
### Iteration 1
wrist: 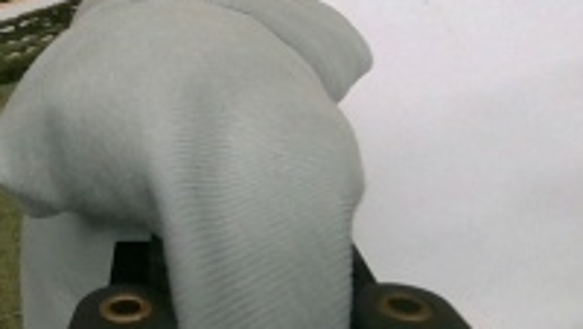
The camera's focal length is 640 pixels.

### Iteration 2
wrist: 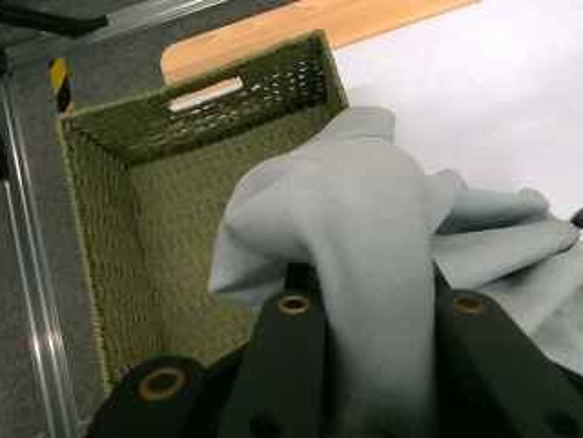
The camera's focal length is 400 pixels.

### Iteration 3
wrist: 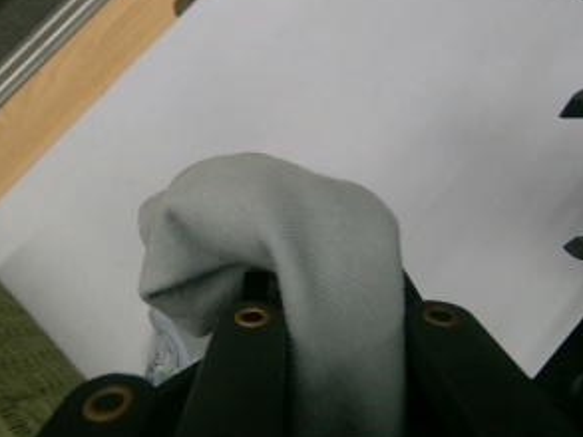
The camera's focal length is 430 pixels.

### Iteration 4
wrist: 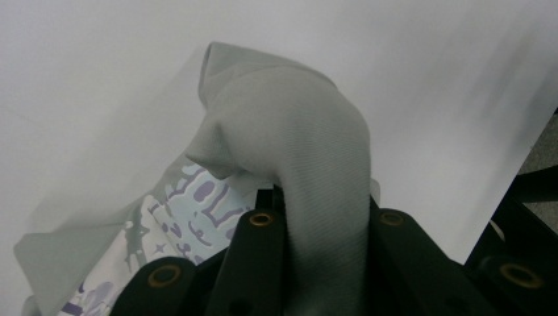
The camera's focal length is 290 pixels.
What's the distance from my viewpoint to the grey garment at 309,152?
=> 7.9 centimeters
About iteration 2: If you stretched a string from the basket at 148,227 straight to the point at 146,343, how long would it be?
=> 13.2 centimeters
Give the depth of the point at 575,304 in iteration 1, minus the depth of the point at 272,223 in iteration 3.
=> 39.4 centimeters
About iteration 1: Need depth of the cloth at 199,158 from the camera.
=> 7.8 centimeters
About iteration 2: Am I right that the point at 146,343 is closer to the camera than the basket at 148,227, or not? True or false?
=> true
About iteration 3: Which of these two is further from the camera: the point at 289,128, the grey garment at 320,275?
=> the point at 289,128
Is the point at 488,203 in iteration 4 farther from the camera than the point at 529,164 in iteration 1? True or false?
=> false
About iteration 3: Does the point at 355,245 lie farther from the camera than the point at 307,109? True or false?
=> false
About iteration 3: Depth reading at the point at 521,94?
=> 42.6 centimeters
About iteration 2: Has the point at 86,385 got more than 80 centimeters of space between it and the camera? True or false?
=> true
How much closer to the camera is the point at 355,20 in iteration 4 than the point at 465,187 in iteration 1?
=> 22.5 centimeters
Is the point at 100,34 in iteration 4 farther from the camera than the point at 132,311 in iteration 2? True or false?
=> false
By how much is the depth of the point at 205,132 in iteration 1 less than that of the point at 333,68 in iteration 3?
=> 36.4 centimeters
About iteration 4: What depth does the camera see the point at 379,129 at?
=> 25.3 centimeters
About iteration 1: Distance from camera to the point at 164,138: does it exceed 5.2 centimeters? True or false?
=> true
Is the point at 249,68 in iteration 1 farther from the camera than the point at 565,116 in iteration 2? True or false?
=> false
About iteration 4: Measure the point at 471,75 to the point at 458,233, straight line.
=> 14.6 centimeters
